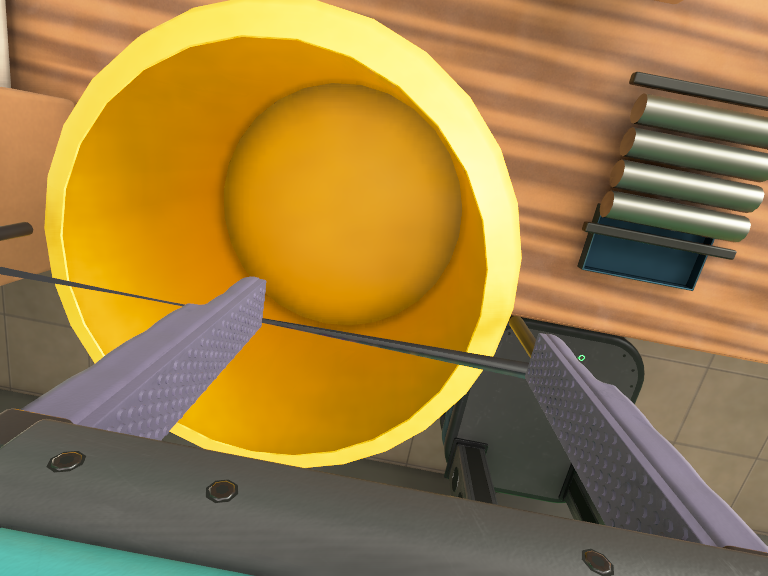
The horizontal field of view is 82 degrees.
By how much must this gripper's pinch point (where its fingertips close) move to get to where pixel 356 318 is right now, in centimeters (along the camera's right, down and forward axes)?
(-5.0, 2.9, 48.5)

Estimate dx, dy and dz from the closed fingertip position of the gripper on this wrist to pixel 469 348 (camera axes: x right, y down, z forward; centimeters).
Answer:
(5.7, 2.5, 11.8)

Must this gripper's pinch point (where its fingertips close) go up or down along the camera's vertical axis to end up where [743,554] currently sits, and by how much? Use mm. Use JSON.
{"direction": "down", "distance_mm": 26}

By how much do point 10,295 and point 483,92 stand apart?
172.6 centimetres

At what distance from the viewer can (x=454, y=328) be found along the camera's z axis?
47.6 cm

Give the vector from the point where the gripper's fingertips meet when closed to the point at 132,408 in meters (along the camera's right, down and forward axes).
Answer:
(-0.066, 0.009, -0.103)

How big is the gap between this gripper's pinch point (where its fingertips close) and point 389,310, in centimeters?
47.9

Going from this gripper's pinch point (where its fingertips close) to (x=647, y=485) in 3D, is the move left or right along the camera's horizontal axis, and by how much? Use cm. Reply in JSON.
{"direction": "right", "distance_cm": 6.0}

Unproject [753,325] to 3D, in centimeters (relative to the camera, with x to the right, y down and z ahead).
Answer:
(56.3, 5.7, 66.7)

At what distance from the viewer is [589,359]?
117.9cm

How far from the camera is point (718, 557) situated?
73mm

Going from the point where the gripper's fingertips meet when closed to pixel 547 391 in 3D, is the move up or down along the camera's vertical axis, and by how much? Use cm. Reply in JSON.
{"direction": "down", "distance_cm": 2.3}

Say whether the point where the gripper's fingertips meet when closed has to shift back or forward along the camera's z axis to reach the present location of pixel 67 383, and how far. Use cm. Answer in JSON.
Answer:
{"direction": "back", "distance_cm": 10.5}

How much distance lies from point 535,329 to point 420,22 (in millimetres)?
828

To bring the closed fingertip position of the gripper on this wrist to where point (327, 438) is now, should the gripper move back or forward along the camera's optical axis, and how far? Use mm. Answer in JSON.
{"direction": "forward", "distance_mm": 215}

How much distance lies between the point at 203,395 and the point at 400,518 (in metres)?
0.42

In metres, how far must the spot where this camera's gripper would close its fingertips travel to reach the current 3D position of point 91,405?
0.13

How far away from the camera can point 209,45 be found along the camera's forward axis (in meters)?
0.35

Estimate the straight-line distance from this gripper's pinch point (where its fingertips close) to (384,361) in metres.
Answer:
0.35

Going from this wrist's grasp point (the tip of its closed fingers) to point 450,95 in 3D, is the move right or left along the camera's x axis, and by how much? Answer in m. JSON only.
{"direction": "right", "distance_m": 0.037}
